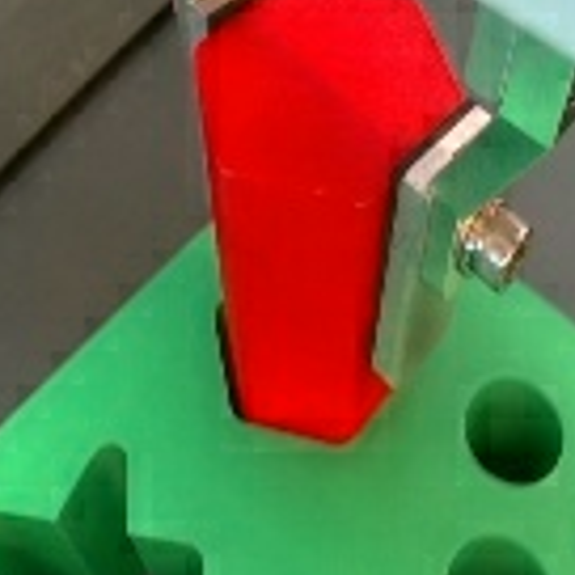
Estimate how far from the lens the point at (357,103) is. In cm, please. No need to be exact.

12

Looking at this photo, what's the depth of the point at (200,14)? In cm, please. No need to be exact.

13

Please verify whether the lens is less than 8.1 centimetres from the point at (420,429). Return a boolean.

false

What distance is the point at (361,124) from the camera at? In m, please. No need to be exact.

0.12

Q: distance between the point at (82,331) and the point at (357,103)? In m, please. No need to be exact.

0.15

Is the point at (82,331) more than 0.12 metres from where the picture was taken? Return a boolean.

true

